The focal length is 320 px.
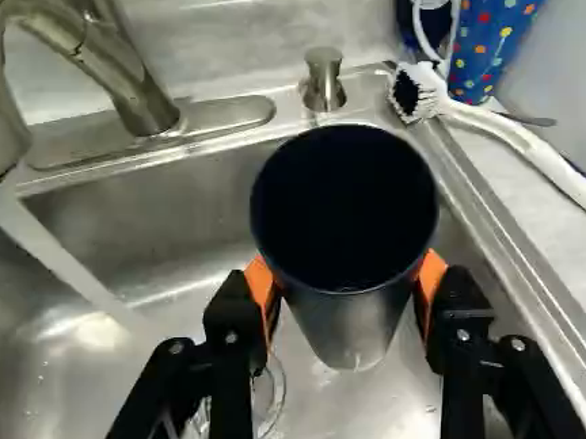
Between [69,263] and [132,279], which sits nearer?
[69,263]

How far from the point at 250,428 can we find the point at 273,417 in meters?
0.360

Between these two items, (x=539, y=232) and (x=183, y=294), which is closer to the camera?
(x=539, y=232)

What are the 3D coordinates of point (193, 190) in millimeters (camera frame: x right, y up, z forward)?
(-114, 35, 399)

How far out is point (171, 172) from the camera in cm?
37.5

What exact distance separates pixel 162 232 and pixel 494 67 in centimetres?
44.0

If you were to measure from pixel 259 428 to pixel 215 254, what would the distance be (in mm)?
225

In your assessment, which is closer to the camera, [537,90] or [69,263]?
[69,263]

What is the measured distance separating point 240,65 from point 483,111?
304mm

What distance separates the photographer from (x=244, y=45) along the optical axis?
40.0cm

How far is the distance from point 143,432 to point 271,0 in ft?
1.356

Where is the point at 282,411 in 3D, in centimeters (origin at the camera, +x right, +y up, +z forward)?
(-0.9, -23.2, 41.4)

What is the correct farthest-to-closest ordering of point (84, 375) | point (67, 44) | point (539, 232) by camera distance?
point (84, 375) → point (539, 232) → point (67, 44)

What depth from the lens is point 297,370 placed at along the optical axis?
43.2 centimetres

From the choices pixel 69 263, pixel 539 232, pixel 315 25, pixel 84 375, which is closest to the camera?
pixel 69 263

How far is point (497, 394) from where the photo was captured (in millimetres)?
107

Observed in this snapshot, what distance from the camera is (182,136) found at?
366mm

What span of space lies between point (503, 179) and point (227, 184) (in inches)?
12.24

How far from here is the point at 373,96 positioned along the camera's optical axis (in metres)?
0.388

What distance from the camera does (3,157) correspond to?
0.132 m

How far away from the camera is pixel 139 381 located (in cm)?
12.0

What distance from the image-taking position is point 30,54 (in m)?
0.369

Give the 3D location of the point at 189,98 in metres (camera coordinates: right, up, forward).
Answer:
(-0.126, 0.151, 0.412)
